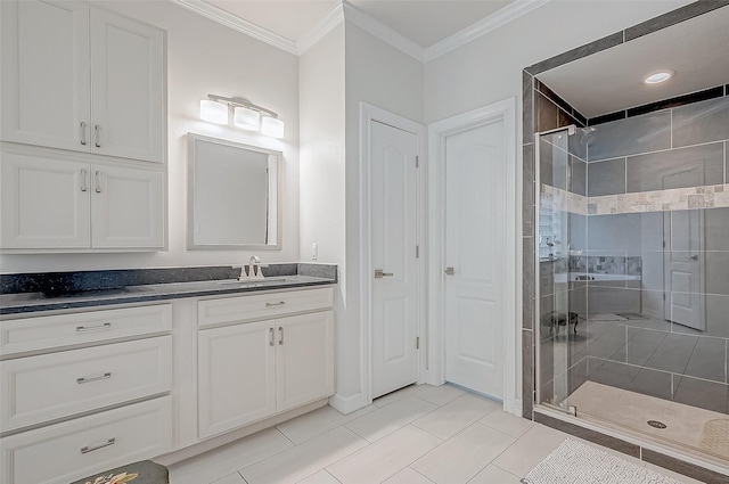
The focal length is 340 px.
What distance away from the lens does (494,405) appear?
2570mm

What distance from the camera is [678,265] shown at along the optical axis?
2.85 meters

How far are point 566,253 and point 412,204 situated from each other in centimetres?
131

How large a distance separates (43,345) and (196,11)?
7.58ft

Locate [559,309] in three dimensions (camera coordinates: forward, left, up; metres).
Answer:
(2.60, -1.49, -0.51)

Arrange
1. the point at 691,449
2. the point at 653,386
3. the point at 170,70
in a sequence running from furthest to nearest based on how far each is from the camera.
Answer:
the point at 653,386 > the point at 170,70 > the point at 691,449

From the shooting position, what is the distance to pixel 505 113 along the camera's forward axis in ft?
8.21

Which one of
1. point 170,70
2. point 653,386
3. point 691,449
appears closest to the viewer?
point 691,449

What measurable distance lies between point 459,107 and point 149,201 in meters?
2.37

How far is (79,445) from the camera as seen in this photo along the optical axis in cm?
153

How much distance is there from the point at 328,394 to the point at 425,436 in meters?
0.73

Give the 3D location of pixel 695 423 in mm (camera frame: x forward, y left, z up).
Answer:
(2236, -2180, -1193)

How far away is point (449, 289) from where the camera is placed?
9.82 feet

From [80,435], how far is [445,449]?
1872 mm

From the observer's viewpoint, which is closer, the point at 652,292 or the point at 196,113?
the point at 196,113

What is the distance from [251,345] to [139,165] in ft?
4.03

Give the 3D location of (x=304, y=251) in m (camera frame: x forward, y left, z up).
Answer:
(2.90, 0.51, -0.08)

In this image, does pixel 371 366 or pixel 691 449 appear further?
pixel 371 366

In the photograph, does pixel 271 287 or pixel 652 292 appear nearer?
pixel 271 287

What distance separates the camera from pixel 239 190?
2660mm

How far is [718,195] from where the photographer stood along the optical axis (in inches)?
104

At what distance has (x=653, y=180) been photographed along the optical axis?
2.96 m

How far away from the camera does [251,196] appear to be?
8.90 ft
